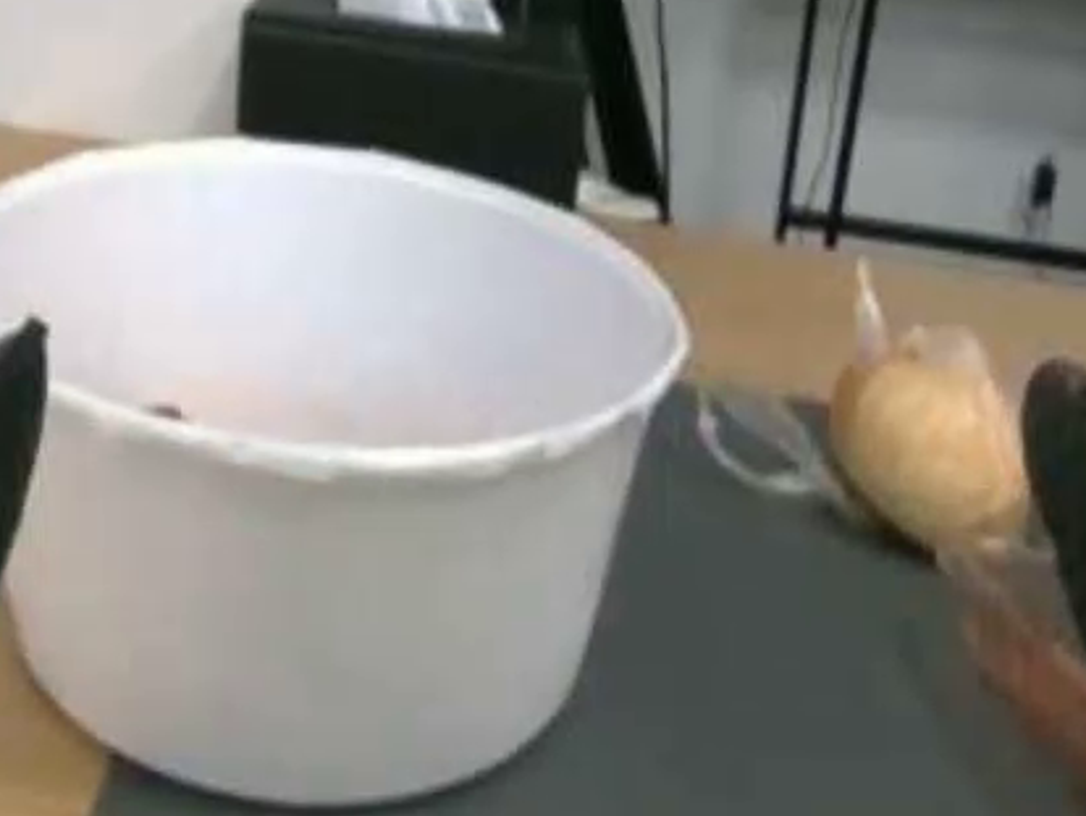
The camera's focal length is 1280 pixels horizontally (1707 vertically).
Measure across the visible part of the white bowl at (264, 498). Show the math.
True size ≈ 22.0 cm
Opposite edges: (192, 788), (352, 150)
Apparent size = √((352 - 192)² + (788 - 150)²) = 658 px
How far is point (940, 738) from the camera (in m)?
0.41
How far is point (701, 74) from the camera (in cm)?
307.9
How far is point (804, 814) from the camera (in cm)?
37.7
